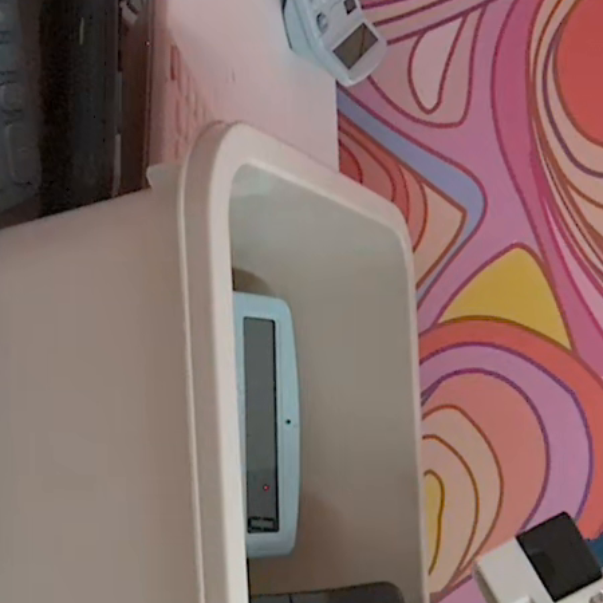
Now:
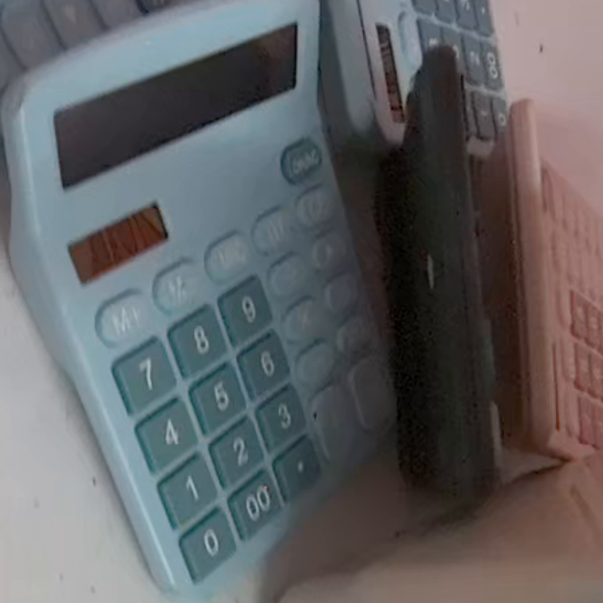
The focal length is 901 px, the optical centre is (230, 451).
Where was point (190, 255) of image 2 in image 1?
out of view
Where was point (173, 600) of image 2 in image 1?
out of view
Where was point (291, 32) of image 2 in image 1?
out of view
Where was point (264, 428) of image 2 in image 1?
out of view
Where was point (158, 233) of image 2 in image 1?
out of view
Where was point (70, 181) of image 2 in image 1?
out of view
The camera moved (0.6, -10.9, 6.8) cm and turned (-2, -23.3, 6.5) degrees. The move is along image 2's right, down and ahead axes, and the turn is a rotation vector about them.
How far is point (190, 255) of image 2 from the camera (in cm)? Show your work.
Same point in image 1: out of view, so can't triangulate
Estimated depth ~ 25.8 cm
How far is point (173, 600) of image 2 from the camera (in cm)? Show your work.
Same point in image 1: out of view, so can't triangulate
Estimated depth ~ 27.1 cm
